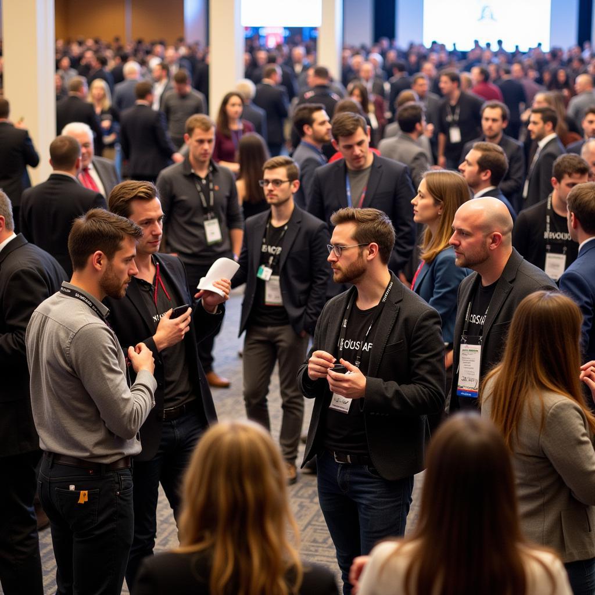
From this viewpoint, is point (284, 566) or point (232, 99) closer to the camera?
point (284, 566)

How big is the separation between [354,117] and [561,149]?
2.17 meters

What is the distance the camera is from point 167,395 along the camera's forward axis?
300cm

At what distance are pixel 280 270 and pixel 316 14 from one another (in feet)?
79.5

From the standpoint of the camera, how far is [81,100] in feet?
30.1

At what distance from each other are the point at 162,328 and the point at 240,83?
277 inches

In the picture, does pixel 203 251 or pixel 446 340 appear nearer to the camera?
pixel 446 340

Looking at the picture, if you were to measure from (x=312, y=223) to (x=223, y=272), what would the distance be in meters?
1.39

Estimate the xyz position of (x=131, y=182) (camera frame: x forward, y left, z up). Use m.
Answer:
(3.11, 0.62, 0.43)

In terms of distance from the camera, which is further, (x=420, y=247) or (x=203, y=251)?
(x=203, y=251)

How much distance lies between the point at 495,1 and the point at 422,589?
89.3ft

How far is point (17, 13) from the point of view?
8.24 metres

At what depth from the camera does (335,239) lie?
2.88m

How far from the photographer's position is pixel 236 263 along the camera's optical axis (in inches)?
126

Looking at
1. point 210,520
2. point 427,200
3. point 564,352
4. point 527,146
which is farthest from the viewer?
point 527,146

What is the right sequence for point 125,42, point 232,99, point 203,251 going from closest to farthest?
point 203,251
point 232,99
point 125,42

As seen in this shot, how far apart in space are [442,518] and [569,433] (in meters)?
0.79

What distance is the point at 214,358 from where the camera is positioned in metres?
6.34

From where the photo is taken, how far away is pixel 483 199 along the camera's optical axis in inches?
122

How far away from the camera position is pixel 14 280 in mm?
3006

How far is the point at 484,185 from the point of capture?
4.61 metres

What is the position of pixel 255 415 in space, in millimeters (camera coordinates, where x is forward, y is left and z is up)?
(4633, 232, -647)

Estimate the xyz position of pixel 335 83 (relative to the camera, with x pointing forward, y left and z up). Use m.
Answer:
(12.14, -0.55, 3.08)
